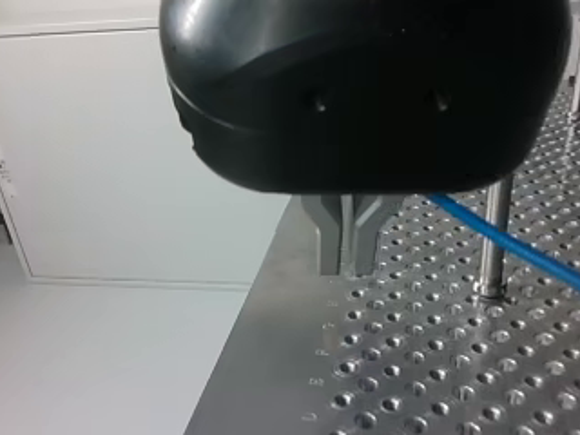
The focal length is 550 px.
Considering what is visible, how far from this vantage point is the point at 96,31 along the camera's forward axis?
4.052ft

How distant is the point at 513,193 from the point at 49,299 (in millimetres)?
1425

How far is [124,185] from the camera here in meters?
1.42

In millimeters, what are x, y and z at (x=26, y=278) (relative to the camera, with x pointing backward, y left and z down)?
(-1646, 776, 180)

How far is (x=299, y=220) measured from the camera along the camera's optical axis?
15.37 inches

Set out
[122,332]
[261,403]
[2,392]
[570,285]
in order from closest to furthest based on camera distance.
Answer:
[261,403], [570,285], [2,392], [122,332]

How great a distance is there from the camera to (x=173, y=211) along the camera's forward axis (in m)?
1.42

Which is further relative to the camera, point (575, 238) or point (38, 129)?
point (38, 129)

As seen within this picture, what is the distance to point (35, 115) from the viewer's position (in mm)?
1370

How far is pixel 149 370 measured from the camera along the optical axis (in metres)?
1.24

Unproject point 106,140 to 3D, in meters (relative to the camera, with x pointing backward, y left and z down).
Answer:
(-1.362, 0.447, -0.187)

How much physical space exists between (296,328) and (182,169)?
1126 millimetres

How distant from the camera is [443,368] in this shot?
9.63 inches

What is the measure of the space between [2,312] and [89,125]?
576 mm

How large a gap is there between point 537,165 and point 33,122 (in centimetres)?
126.4

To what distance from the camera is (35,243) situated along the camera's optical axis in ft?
5.16

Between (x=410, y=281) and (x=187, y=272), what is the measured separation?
4.107 ft

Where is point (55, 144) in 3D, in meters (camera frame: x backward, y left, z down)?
(-1.400, 0.584, -0.182)

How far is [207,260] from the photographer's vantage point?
4.839 ft

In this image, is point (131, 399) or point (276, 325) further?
point (131, 399)

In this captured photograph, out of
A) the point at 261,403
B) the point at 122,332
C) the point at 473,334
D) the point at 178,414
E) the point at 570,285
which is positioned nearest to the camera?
the point at 261,403

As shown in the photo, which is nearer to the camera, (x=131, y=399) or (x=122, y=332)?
(x=131, y=399)

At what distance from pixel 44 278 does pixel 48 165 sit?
374 millimetres
